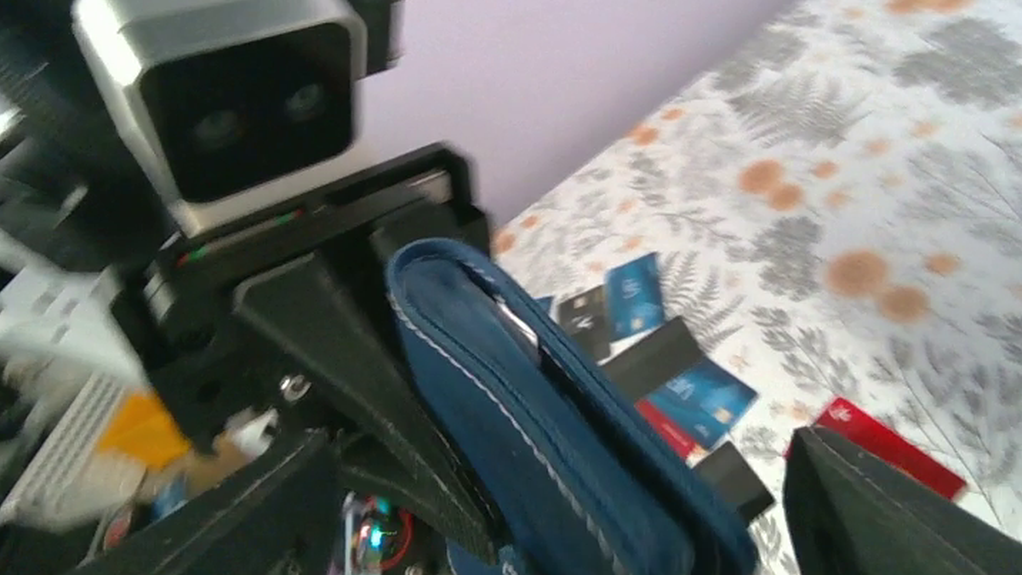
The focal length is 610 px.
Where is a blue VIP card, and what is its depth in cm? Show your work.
Position in the image: (631, 281)
Edges: (608, 300), (662, 292)
Size in pixels = √((662 − 608)² + (300 − 292)²) = 55 px
Physical size ≈ 5.1 cm
Depth = focal length × physical size ÷ size in pixels = 610 × 5.1 ÷ 55 = 56.6 cm
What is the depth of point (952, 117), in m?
0.472
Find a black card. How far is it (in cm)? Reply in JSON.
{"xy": [585, 324], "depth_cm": 55.7}
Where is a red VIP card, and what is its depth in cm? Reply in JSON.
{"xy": [858, 418], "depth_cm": 37.1}
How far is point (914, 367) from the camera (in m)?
0.371
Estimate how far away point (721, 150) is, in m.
0.606
